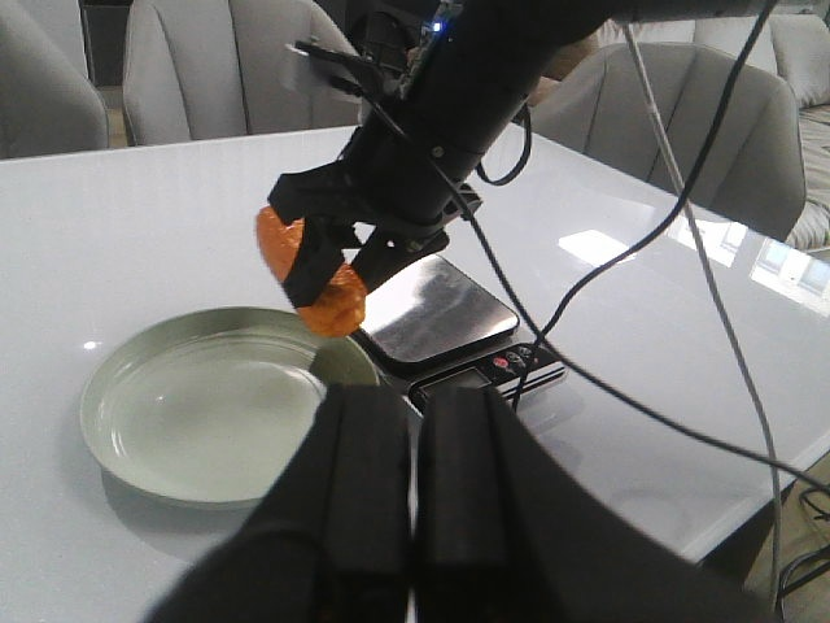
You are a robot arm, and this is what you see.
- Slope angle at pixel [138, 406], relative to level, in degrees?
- around 12°
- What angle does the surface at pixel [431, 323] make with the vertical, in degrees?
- around 88°
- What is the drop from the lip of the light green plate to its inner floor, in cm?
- around 2.0 cm
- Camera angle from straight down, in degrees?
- around 57°
